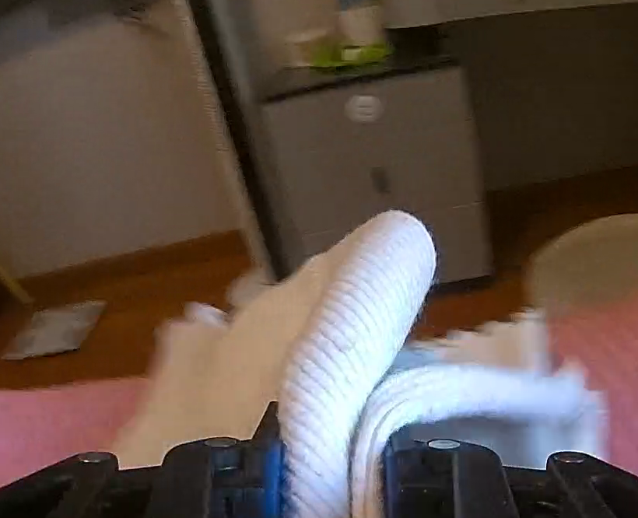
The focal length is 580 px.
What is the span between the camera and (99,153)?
165.9cm

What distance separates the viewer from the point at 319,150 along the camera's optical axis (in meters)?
1.134

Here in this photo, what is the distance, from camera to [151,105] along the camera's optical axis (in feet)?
5.193

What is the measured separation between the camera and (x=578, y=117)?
4.725ft

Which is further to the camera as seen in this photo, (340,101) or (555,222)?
(555,222)

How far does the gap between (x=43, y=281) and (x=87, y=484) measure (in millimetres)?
1997

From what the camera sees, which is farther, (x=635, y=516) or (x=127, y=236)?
(x=127, y=236)

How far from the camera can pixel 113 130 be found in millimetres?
1625

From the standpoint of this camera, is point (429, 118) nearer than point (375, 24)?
Yes

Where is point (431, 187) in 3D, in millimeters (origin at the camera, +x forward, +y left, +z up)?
(1148, -224, 143)

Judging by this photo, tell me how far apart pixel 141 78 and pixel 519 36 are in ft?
3.393

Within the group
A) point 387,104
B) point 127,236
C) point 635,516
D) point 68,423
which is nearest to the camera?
point 635,516

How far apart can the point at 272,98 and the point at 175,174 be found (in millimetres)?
664

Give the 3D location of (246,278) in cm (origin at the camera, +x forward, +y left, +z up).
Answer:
(157.7, 19.8, -5.1)

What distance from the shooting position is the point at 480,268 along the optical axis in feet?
4.013

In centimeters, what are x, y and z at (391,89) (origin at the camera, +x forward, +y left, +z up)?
(106.6, -13.6, 32.2)

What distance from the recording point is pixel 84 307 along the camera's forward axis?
167.8 cm

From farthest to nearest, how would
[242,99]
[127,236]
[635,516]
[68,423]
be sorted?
[127,236]
[242,99]
[68,423]
[635,516]

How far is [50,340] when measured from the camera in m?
1.550

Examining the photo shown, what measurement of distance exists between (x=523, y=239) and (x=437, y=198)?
1.206ft

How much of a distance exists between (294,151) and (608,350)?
919 mm

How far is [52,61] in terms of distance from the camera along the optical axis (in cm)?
153.8

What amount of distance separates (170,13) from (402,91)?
2.555ft
